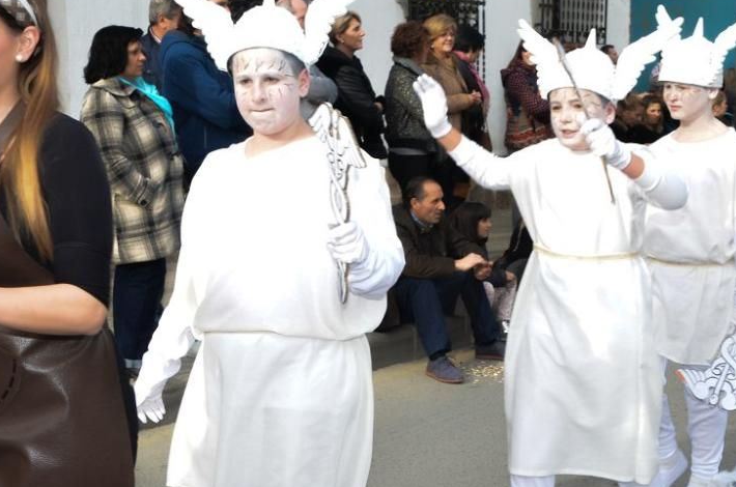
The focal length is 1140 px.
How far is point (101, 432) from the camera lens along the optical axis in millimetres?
2161

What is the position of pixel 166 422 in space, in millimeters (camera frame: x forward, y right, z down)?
(5492, -980, 869)

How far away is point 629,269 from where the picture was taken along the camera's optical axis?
3589 mm

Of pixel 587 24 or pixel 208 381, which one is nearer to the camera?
pixel 208 381

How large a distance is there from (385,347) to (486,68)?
5864mm

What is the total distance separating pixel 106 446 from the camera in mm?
2169

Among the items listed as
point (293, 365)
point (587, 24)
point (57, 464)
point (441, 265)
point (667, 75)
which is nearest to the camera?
point (57, 464)

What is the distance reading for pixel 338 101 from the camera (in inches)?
277

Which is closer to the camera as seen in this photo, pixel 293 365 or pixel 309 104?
pixel 293 365

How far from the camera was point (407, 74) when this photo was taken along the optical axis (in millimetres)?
7538

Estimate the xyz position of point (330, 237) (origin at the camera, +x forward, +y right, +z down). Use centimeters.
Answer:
(272, -9, -1)

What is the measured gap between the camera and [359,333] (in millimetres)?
2938

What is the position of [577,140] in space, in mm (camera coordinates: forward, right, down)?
(3558, 651, -320)

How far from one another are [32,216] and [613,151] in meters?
1.78

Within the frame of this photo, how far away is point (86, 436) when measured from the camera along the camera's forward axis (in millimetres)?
2138

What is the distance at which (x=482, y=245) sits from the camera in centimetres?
715

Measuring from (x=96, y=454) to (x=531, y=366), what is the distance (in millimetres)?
1825

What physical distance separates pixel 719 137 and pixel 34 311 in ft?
10.0

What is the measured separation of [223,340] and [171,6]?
149 inches

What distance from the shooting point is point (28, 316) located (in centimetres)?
204

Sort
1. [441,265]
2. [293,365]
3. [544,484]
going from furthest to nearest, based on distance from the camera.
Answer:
[441,265] → [544,484] → [293,365]

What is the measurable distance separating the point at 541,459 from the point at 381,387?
2.80 metres

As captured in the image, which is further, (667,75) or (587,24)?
(587,24)
